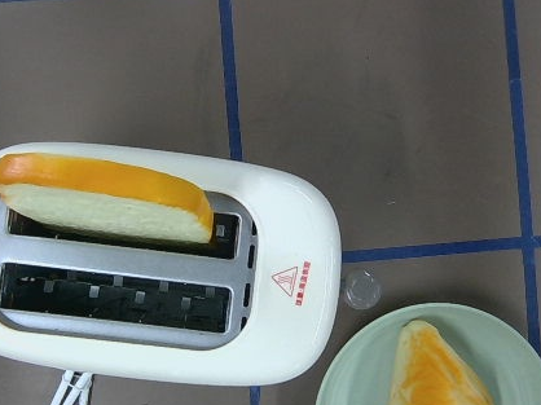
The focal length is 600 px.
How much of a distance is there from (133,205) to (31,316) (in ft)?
0.371

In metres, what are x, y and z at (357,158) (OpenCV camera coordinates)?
(0.073, -0.037, 0.509)

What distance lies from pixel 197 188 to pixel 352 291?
0.130 metres

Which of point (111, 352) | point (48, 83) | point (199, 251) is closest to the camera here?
point (111, 352)

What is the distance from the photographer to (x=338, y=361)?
0.484 meters

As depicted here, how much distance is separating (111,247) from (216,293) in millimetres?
65

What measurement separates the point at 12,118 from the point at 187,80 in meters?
0.147

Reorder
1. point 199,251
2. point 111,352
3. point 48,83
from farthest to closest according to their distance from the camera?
point 48,83, point 199,251, point 111,352

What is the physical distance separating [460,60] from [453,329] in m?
0.224

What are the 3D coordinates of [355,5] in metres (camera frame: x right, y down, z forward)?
(0.070, -0.163, 0.509)

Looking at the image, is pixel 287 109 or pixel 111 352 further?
pixel 287 109

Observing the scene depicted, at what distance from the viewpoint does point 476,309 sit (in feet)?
1.603

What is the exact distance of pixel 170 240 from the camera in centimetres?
34.8

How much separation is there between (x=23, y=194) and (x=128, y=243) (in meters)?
0.101

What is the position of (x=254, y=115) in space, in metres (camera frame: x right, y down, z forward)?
(-0.014, -0.072, 0.502)

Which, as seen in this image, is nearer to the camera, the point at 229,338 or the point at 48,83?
the point at 229,338

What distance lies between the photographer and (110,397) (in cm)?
49.1

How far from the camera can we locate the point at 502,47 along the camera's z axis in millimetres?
519

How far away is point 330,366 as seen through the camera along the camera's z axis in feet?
1.570

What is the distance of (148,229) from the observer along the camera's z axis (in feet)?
1.053

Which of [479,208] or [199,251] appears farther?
[479,208]

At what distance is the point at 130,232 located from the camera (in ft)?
1.099

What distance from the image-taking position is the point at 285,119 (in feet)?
1.653
